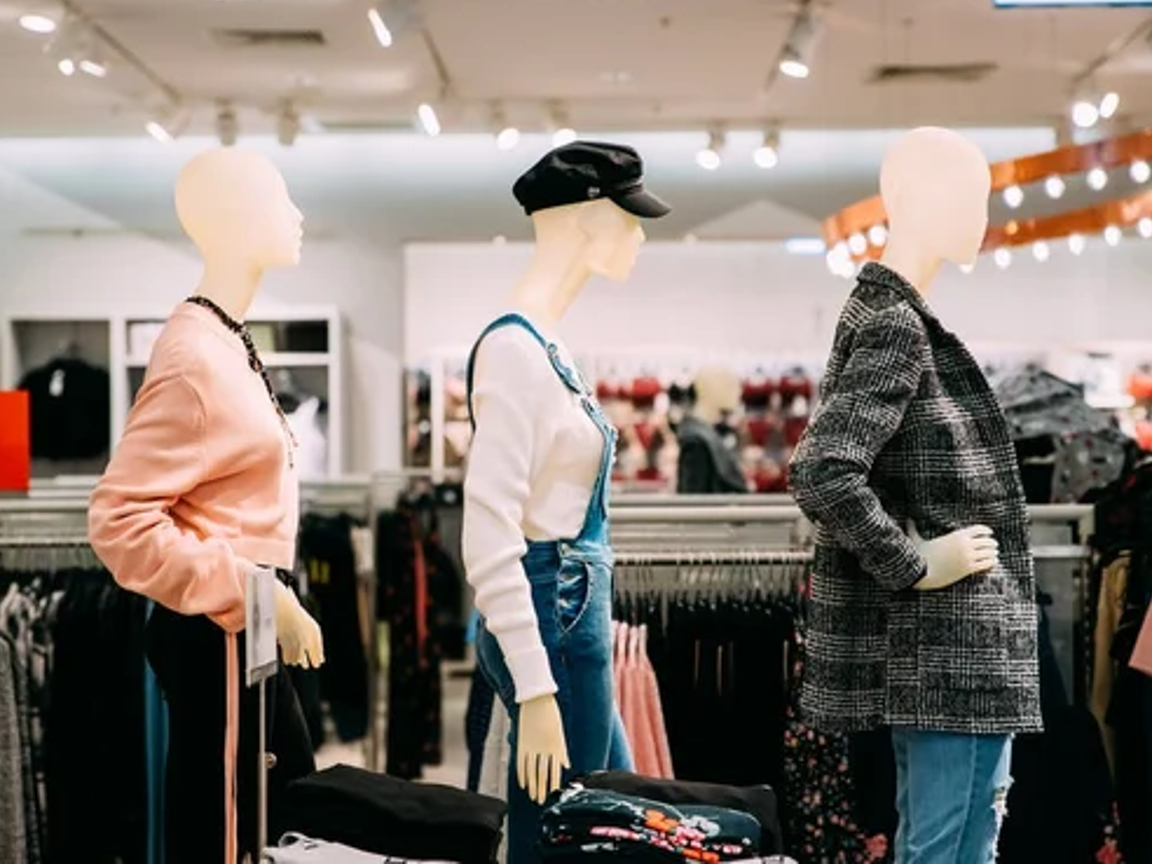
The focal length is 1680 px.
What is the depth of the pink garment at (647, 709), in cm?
360.2
